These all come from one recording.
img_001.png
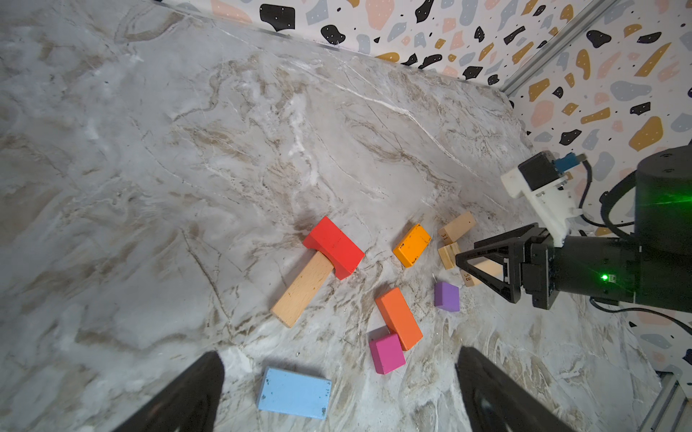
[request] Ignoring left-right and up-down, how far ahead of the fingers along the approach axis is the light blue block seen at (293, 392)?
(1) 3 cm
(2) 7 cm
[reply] 2
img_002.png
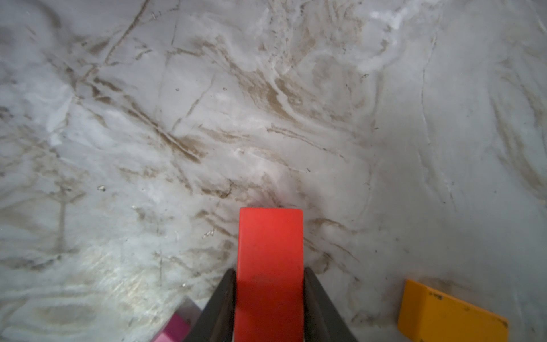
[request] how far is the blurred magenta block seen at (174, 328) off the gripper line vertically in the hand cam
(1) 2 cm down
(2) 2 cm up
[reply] 1
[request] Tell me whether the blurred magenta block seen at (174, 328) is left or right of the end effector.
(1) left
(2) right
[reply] 1
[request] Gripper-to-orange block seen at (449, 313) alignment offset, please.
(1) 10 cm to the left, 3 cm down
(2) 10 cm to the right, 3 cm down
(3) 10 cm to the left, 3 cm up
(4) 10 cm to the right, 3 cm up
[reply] 2
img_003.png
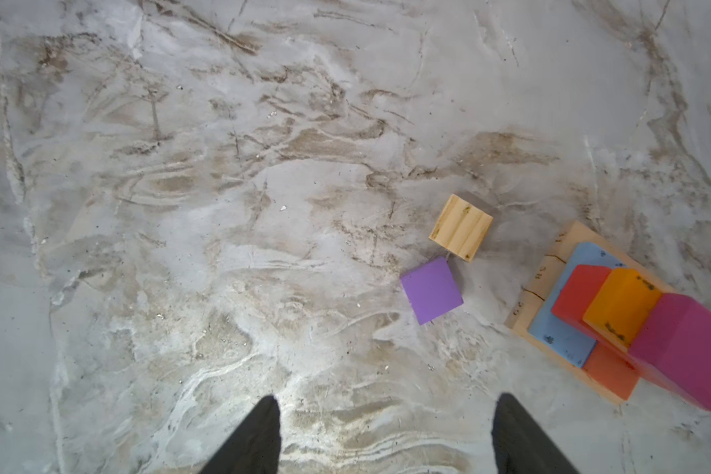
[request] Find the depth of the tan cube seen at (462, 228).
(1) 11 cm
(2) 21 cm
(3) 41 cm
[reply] 2
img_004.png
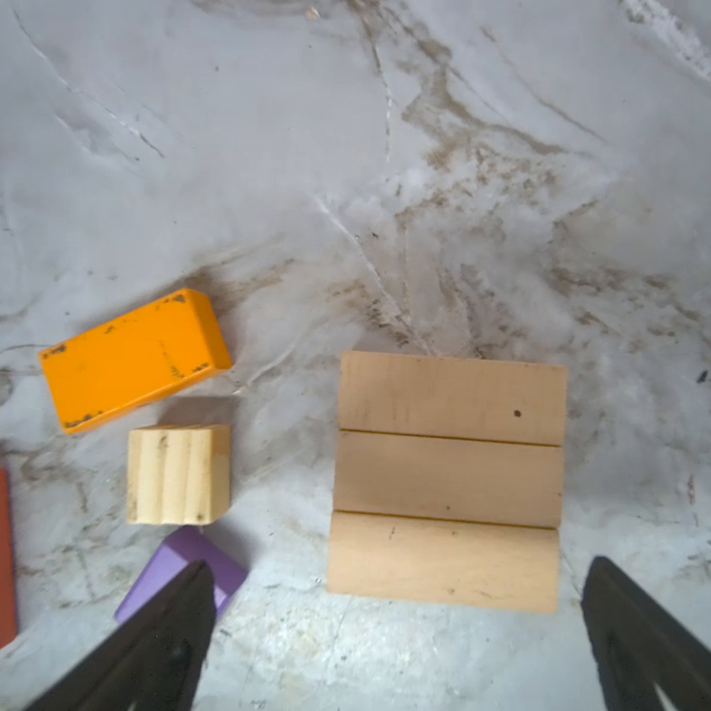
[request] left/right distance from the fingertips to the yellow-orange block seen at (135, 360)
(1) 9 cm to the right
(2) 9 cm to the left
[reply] 2
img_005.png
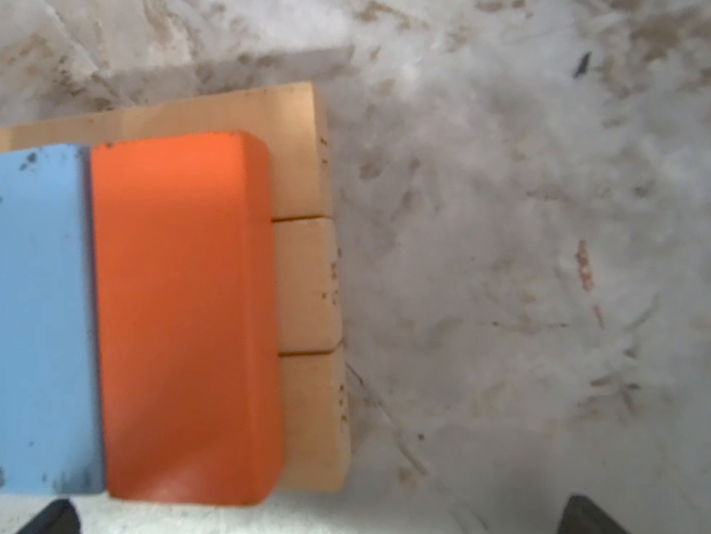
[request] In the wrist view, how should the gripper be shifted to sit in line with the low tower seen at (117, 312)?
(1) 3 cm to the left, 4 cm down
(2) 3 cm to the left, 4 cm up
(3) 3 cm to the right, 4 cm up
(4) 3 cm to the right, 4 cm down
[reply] 2
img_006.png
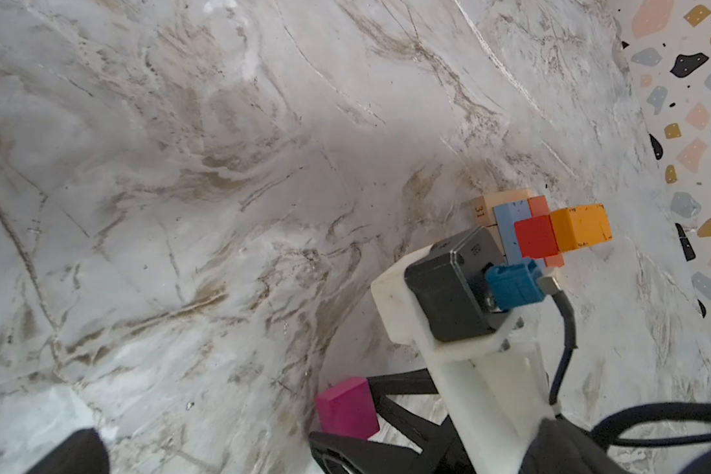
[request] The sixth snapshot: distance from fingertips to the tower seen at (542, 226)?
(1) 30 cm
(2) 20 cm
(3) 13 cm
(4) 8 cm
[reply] 1
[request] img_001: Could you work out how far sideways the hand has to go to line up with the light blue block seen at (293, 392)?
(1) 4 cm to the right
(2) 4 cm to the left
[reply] 2
